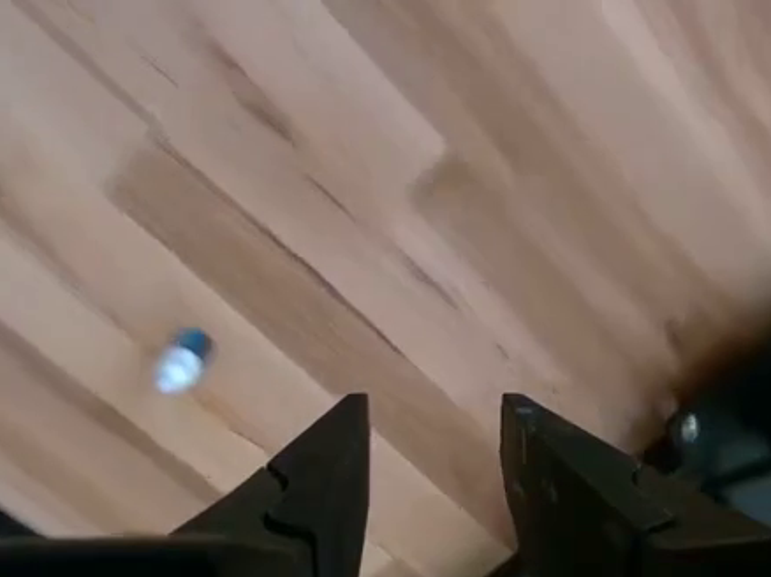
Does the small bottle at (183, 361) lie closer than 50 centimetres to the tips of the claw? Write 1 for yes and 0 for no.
1
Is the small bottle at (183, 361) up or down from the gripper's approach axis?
down
